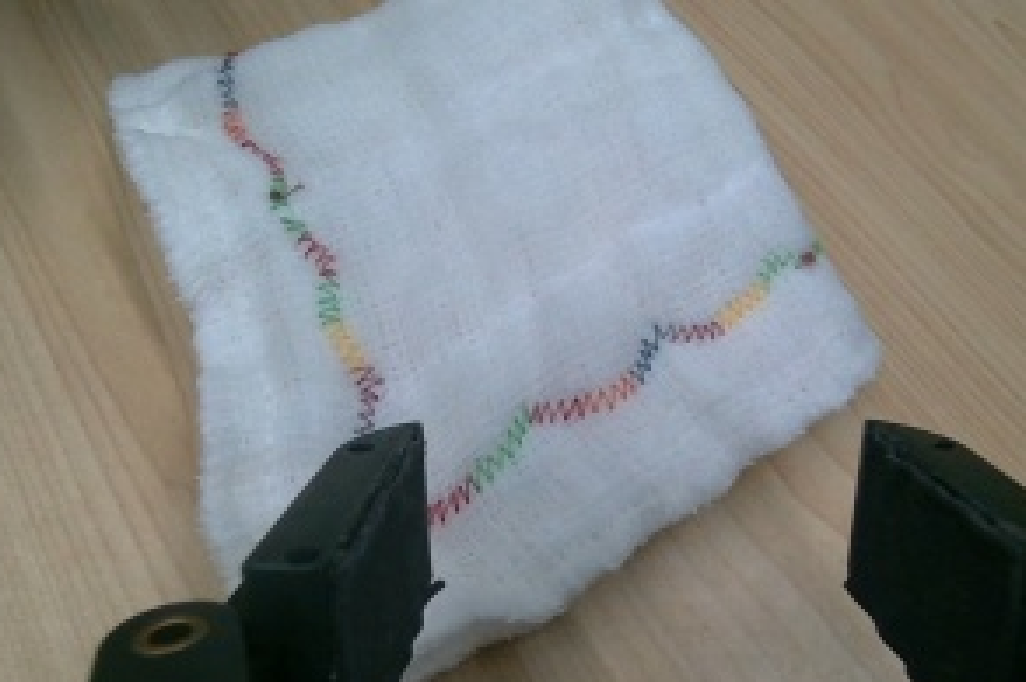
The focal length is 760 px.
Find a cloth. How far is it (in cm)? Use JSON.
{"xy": [491, 250], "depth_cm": 15.1}
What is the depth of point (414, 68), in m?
0.168
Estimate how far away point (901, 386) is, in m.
0.187
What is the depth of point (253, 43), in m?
0.197
